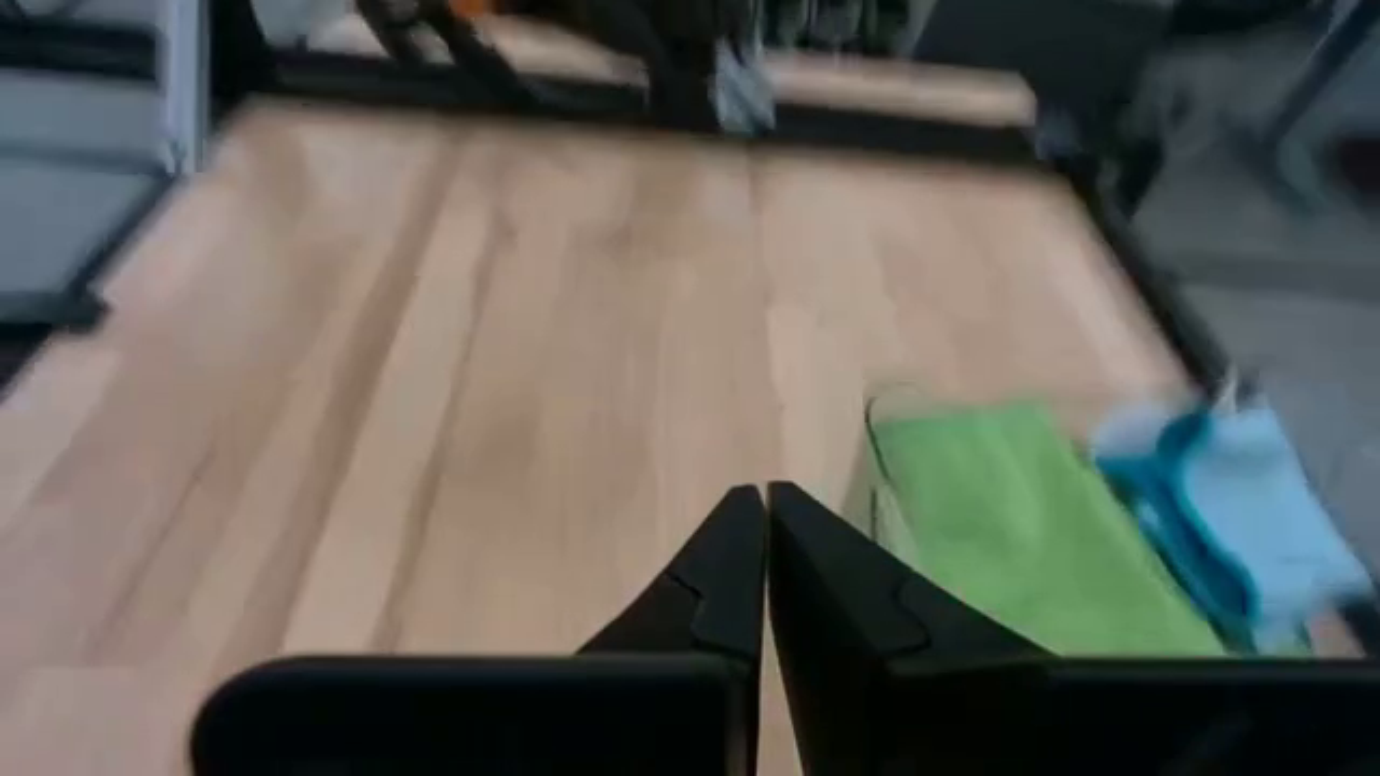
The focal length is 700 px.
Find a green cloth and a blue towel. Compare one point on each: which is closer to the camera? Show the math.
Green cloth: at (1008, 524), depth ≈ 27.4 cm
Blue towel: at (1204, 470), depth ≈ 30.8 cm
Compare the depths: 27.4 < 30.8
Closer to the camera: green cloth
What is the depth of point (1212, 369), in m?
0.492
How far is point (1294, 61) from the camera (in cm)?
256.3
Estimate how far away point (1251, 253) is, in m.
2.188
